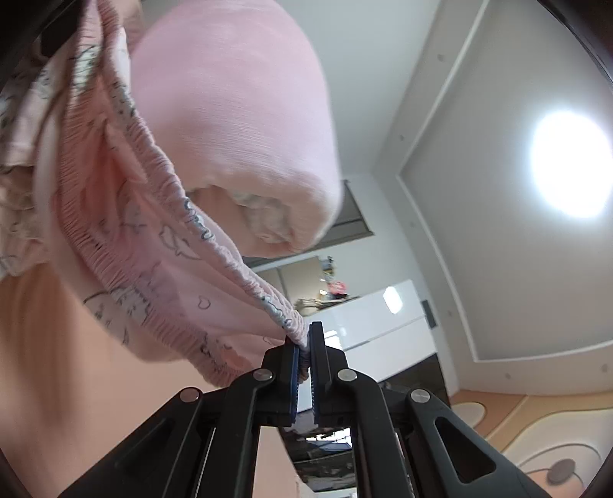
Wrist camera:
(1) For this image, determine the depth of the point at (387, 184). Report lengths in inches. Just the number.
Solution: 93.8
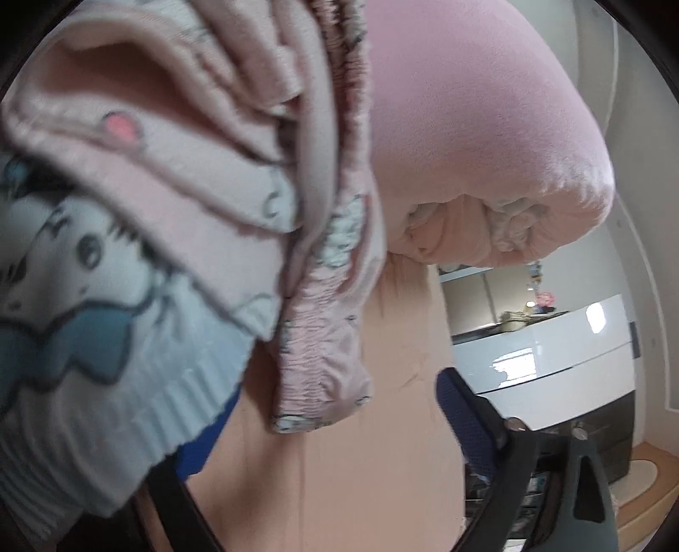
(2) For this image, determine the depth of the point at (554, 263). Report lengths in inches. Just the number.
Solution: 53.0
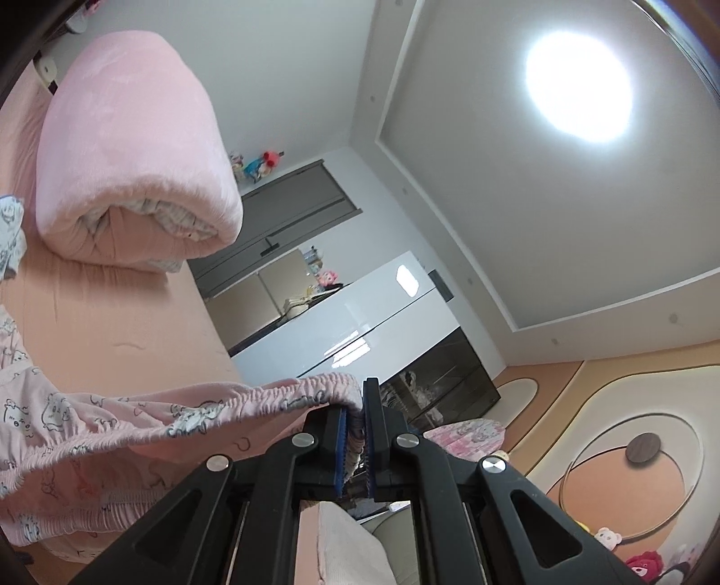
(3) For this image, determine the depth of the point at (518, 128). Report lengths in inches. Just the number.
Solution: 46.7
